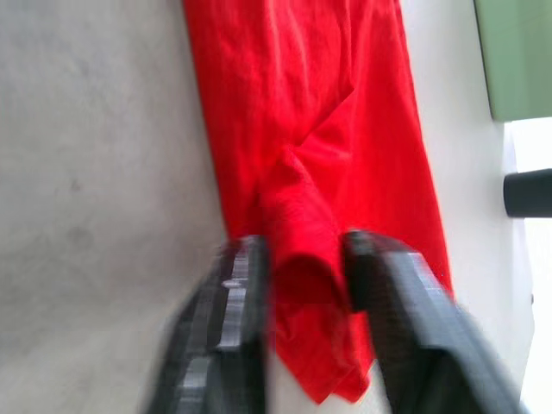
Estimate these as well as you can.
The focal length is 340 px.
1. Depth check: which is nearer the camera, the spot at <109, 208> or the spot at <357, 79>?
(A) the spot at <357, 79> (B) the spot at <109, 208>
B
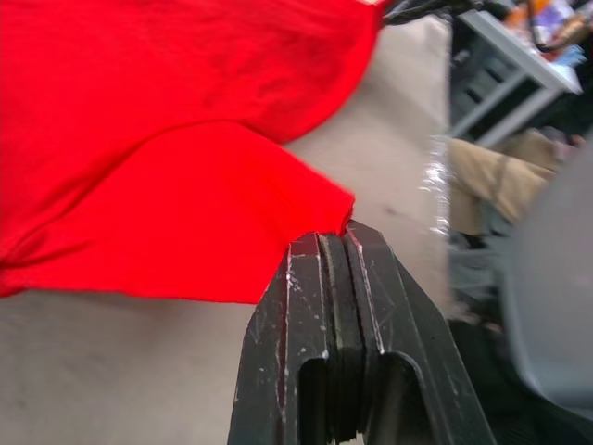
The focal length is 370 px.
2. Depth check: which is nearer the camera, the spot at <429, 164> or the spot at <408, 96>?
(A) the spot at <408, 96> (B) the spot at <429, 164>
B
